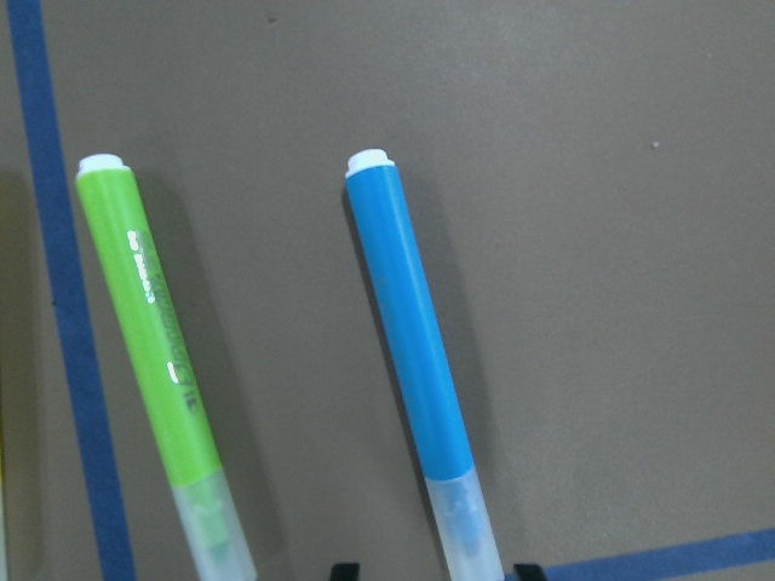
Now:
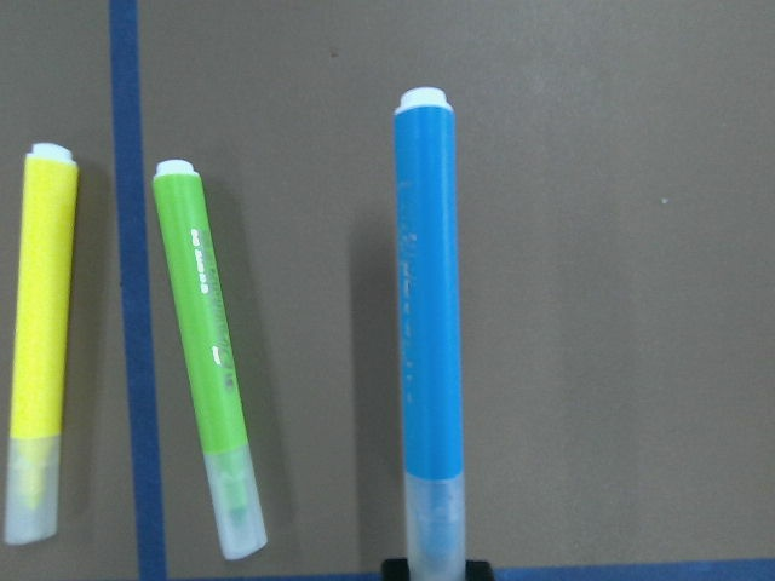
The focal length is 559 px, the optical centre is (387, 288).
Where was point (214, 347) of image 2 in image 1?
[170, 364]
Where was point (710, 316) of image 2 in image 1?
[717, 265]
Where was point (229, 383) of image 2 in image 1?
[191, 402]
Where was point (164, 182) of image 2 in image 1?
[88, 180]
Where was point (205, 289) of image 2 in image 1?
[151, 298]
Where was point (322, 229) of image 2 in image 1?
[280, 215]
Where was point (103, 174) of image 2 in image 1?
[19, 180]
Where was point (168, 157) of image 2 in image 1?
[92, 152]
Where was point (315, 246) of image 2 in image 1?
[274, 235]
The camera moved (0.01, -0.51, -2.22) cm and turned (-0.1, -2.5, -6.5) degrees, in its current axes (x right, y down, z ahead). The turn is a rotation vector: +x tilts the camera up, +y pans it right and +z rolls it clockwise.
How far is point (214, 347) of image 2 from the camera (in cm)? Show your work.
Same point in image 1: (170, 364)
Lens distortion: small
Corrected for the turn = (170, 364) rotated by (0.1, 2.5, 6.5) degrees = (191, 339)
Shift in x = 191 - 214 = -23 px
Pixels from centre = 191 - 387 = -196 px
Depth = (focal length * move right - pixels from centre * move ahead) / shift = (559 * 0.01 - (-196) * (-2.22)) / (-23) = (5.59 - 435.12) / (-23) = -429.53 / (-23) = 18.7 cm
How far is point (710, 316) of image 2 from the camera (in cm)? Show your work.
Same point in image 1: (717, 265)
Lens distortion: small
Corrected for the turn = (717, 265) rotated by (0.1, 2.5, 6.5) degrees = (751, 303)
Shift in x = 751 - 710 = 41 px
Pixels from centre = 751 - 387 = 364 px
Depth = (focal length * move right - pixels from centre * move ahead) / shift = (559 * 0.01 - 364 * (-2.22)) / 41 = (5.59 - (-808.08)) / 41 = 813.67 / 41 = 19.8 cm
